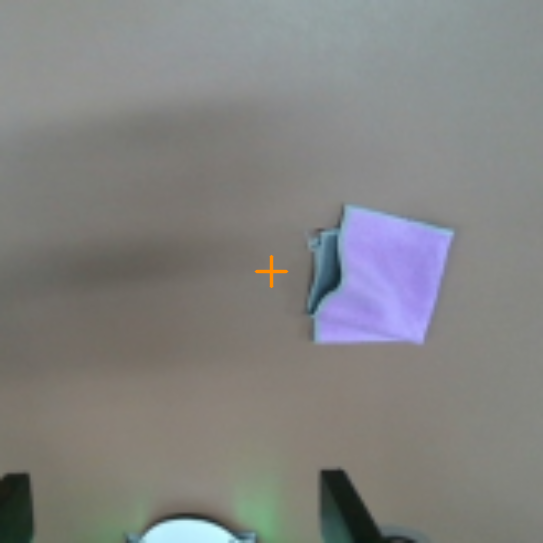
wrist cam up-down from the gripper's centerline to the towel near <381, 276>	4.4 centimeters up
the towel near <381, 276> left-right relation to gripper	right
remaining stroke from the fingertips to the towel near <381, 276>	33.3 centimeters
